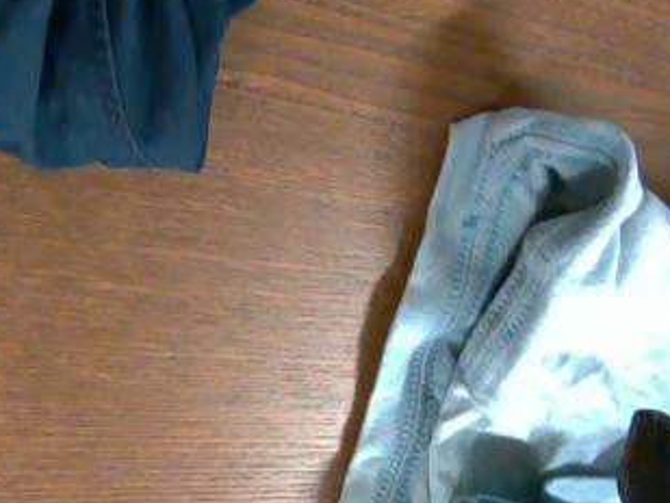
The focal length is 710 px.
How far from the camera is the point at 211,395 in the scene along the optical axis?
20.6 centimetres

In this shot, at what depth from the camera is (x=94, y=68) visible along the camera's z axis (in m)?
0.136

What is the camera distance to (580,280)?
0.186 meters

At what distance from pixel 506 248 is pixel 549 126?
0.035 meters

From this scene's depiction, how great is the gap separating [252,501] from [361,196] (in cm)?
10.4

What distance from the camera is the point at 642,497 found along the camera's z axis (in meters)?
0.096

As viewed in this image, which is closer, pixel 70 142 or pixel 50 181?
pixel 70 142

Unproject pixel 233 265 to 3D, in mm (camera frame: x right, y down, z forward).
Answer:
(-28, 4, 193)

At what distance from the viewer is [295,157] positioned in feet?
0.613

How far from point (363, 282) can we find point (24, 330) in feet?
0.308

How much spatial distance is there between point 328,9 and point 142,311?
9.4 centimetres

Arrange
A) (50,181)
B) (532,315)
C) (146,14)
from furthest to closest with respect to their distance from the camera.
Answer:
(532,315)
(50,181)
(146,14)

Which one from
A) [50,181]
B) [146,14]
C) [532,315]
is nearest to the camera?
[146,14]

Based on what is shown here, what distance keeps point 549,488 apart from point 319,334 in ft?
0.278

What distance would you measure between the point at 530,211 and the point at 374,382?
7.2 cm

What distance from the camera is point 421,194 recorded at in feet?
0.666

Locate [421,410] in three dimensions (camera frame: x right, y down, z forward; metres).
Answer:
(0.026, 0.048, 0.220)

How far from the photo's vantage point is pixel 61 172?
169mm

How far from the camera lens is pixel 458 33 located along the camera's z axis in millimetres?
188

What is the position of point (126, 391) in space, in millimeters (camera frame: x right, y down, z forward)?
(-59, 39, 197)

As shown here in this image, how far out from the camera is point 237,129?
0.179 meters

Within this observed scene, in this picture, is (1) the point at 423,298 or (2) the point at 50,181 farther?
(1) the point at 423,298
